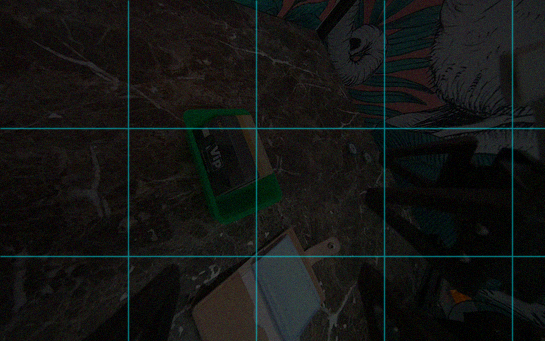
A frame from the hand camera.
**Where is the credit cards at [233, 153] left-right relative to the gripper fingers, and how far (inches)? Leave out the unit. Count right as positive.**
-1.5

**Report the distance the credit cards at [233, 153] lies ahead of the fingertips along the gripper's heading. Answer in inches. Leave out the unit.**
5.9

